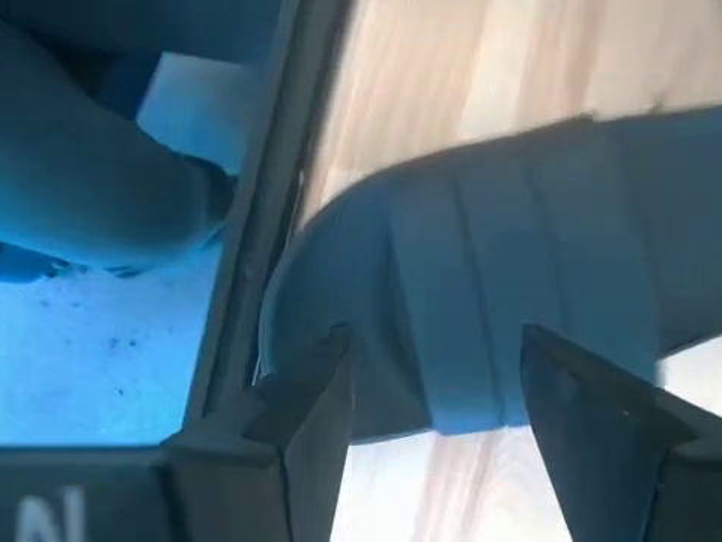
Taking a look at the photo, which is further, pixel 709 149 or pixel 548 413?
pixel 709 149

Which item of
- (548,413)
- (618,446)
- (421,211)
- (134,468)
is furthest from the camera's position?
(421,211)

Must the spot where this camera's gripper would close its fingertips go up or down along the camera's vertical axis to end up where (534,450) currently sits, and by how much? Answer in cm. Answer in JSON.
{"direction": "down", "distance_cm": 5.8}

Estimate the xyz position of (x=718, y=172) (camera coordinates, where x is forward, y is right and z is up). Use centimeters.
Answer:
(18.2, 14.1, 3.9)

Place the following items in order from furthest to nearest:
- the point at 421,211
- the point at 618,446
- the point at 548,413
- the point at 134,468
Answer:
1. the point at 421,211
2. the point at 548,413
3. the point at 618,446
4. the point at 134,468

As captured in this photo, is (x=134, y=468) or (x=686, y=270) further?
(x=686, y=270)

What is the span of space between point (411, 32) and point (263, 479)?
0.602 feet

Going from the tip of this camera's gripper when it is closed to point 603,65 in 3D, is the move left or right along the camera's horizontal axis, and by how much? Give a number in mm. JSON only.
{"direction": "right", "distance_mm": 78}

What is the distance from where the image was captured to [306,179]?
198 millimetres

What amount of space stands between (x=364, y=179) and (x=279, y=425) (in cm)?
13.7

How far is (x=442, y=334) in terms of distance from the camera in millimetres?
173

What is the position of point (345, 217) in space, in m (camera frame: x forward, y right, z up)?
(0.182, -0.005, 0.020)

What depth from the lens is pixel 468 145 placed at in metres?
0.192

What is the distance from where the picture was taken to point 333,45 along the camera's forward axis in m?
0.196

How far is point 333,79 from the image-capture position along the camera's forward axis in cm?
19.6

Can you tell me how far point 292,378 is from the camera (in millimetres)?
79

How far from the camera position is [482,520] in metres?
0.207

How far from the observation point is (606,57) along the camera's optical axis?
0.187 metres

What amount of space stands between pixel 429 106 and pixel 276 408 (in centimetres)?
15.5

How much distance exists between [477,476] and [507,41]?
0.180 m

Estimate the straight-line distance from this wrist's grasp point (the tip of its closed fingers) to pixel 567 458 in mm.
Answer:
34

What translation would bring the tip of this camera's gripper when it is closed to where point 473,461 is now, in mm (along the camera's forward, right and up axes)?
(98, 29, -63)

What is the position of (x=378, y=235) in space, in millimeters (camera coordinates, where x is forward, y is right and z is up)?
(180, 7, 13)

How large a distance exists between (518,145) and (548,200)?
2.5 cm

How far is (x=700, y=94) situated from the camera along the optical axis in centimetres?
18.5

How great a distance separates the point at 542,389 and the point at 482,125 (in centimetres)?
13.0

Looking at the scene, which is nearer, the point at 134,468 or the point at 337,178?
the point at 134,468
